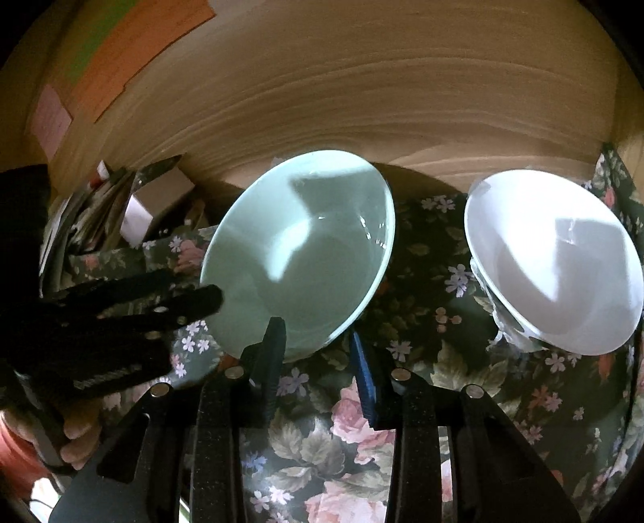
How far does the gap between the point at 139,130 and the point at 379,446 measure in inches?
13.23

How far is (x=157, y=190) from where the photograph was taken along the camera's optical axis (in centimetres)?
19.6

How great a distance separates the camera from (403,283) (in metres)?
0.17

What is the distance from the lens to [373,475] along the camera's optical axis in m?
0.10

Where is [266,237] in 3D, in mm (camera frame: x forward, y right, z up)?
(204, -41, 25)

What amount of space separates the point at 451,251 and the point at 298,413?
6.21 inches

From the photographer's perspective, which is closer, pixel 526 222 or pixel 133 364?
pixel 133 364

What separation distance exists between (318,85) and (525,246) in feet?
0.63

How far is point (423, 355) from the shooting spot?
130 mm

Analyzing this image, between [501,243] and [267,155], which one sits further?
[267,155]

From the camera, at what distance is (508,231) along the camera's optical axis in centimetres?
14.0

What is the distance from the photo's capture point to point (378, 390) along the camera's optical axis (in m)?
0.07

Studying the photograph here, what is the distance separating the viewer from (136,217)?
0.613 feet

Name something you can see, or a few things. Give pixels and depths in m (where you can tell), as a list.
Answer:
- wooden wall (362,101): 0.148 m
- white bowl (555,262)
- pale green bowl (306,258): 0.192 m
- floral cloth (338,443): 0.117 m
- white box (157,201): 0.193 m

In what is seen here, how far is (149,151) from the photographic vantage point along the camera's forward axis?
20.6 centimetres

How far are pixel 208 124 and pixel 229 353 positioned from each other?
18.9 cm

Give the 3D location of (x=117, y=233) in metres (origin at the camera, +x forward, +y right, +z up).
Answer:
(0.197, -0.207, 0.035)

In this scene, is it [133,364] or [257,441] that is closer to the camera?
[133,364]
